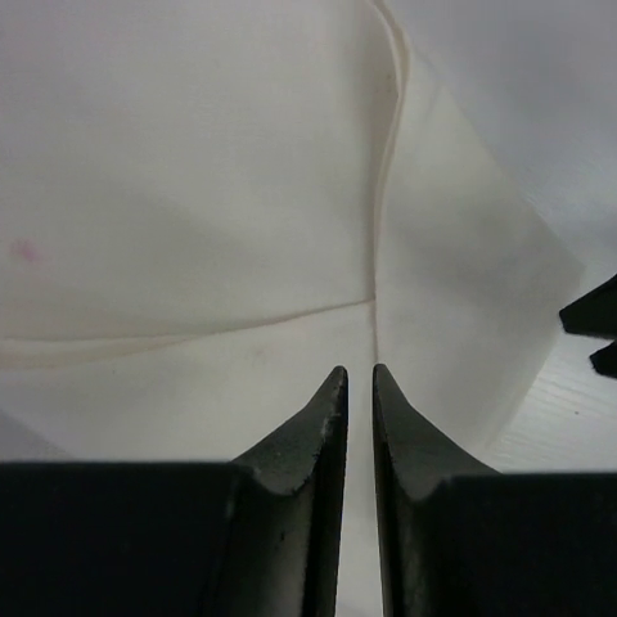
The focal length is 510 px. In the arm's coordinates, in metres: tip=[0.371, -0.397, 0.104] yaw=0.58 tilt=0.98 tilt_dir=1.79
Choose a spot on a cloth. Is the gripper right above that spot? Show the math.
Cloth: at (212, 202)
Going straight down, the gripper lands at: (269, 353)
Offset right in the picture ≈ -0.026 m
Offset up in the picture ≈ 0.065 m
Picture right, in the arm's axes = (cos(yaw), sin(yaw)) = (cos(0.58), sin(0.58)) = (0.836, 0.548)
Picture up, in the arm's axes = (-sin(yaw), cos(yaw)) = (-0.548, 0.836)
Move = offset right × picture right + offset up × picture up = -0.026 × (0.836, 0.548) + 0.065 × (-0.548, 0.836) = (-0.057, 0.040) m
Goal = tip + move = (0.371, -0.397) + (-0.057, 0.040) = (0.314, -0.357) m
Distance to move = √((-0.057)² + 0.040²) = 0.070 m
Lined up (within 0.02 m)? 0.070 ≥ 0.02, so no
